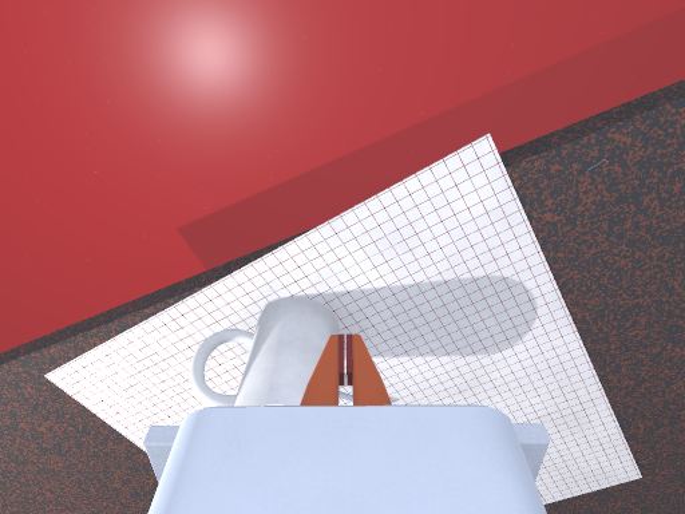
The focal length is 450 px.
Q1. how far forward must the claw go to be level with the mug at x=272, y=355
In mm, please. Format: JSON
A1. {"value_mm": 101}

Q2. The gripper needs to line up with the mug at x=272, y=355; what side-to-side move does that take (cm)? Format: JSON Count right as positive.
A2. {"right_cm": -4.9}

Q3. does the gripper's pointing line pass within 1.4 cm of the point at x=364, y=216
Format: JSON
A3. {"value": false}

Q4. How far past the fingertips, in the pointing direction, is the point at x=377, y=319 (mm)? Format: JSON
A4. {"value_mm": 163}

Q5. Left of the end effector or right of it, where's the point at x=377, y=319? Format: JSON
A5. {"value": "right"}

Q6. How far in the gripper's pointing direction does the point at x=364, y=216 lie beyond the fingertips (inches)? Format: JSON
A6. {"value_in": 6.4}

